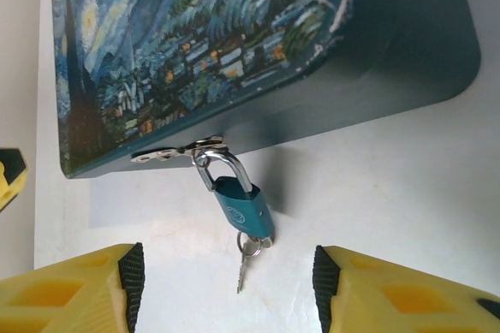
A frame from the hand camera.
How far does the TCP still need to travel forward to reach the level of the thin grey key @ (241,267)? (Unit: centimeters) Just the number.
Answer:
5.7
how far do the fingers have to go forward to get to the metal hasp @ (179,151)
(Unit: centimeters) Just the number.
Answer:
3.7
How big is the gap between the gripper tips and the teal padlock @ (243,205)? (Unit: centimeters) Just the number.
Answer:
4.4
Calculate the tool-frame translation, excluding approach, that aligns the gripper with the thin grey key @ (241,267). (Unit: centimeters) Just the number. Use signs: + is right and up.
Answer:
+0.7, -6.5
